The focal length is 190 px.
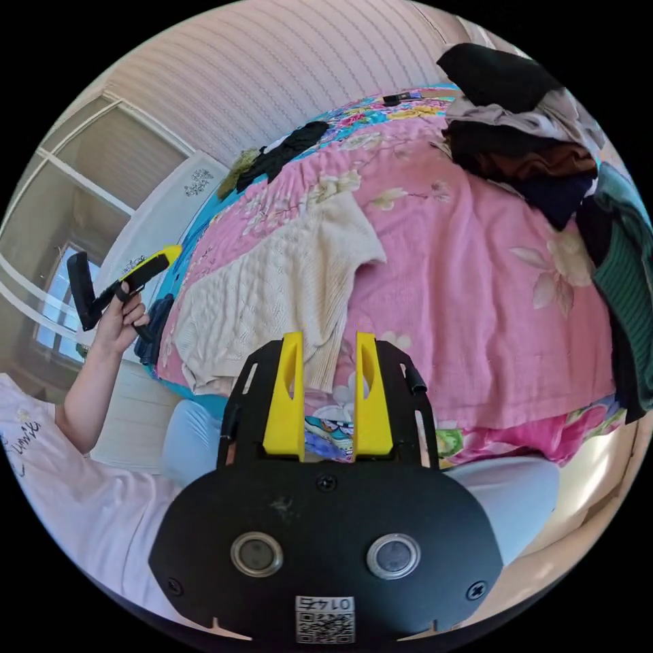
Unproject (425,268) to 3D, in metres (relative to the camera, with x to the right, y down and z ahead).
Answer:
(0.106, -0.073, 0.186)

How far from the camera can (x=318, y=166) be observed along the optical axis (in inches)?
15.84

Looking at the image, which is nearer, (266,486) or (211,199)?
(266,486)

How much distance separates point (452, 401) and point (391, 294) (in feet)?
0.406

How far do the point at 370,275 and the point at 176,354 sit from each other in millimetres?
584

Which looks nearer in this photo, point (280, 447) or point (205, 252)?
point (280, 447)

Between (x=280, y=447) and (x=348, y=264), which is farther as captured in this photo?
(x=348, y=264)

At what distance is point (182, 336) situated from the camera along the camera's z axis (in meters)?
0.437

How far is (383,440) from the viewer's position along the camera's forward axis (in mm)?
61

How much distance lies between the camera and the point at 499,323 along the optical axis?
0.435ft

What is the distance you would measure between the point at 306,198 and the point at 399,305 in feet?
1.227

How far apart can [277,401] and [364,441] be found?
3.8 centimetres

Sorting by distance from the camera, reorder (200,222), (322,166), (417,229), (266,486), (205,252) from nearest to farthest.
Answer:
(266,486) → (417,229) → (322,166) → (205,252) → (200,222)

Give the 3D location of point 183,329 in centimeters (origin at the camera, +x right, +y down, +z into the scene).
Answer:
(-40.3, -1.6, 44.5)

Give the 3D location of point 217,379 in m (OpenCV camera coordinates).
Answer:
(-0.206, 0.081, 0.317)

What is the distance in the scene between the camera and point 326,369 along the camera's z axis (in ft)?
0.667

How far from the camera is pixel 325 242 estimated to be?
0.764 feet

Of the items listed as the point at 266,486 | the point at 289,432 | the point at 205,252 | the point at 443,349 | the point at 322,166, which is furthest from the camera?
the point at 205,252

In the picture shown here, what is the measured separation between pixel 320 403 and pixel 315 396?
0.033 ft

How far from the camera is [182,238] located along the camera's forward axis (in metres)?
1.049

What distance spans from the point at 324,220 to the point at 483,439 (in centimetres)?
32.8

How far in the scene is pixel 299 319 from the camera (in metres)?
0.238

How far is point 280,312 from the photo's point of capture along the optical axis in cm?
26.2
